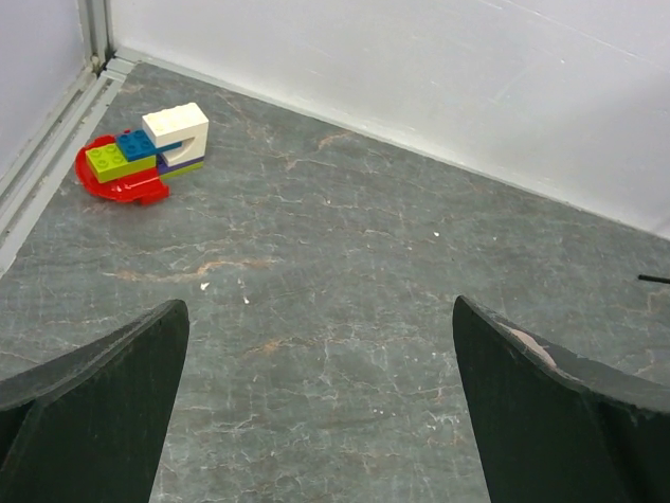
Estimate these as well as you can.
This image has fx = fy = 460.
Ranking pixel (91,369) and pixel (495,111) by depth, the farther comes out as pixel (495,111).
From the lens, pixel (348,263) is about 564 mm away.
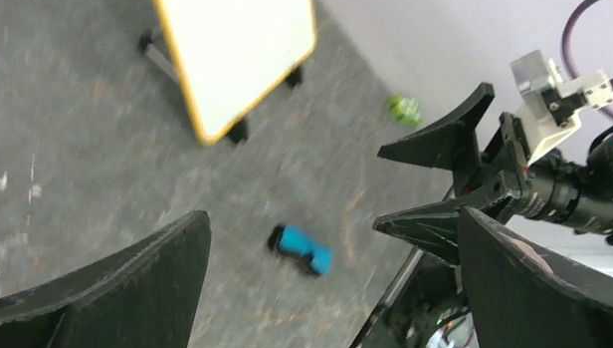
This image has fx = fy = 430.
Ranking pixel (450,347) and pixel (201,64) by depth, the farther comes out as pixel (450,347).
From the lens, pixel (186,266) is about 127 mm away.
